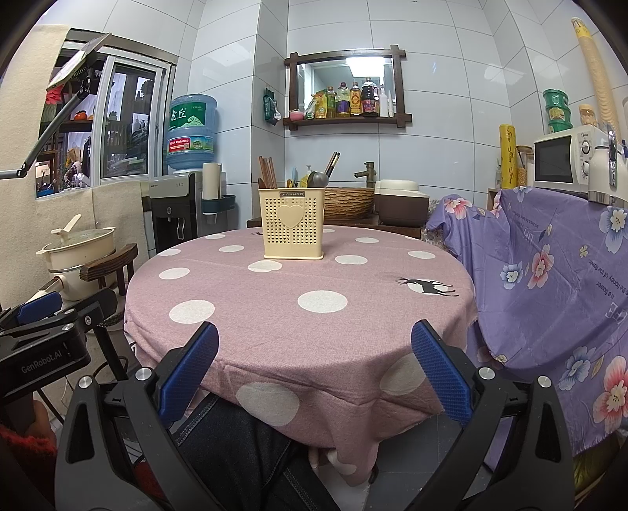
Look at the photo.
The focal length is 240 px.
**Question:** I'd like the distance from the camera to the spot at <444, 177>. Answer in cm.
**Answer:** Depth: 121.8 centimetres.

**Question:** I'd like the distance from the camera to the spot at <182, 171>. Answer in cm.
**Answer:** Depth: 100.8 centimetres.

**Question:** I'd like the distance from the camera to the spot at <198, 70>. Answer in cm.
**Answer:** Depth: 105.5 centimetres.

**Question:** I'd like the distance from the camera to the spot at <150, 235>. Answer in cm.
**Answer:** Depth: 107.7 centimetres.

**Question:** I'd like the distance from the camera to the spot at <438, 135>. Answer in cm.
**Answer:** Depth: 115.5 centimetres.

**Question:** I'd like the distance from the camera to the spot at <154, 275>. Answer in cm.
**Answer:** Depth: 42.8 centimetres.

